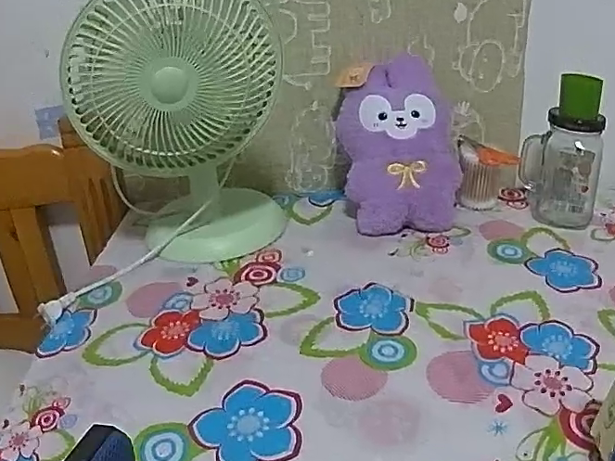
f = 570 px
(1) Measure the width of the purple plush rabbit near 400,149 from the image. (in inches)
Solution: Roughly 5.2in.
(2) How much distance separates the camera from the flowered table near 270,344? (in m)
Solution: Roughly 0.491m.
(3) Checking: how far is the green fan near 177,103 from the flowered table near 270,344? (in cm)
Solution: Roughly 23.3cm.
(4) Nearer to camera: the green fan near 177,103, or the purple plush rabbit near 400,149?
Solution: The green fan.
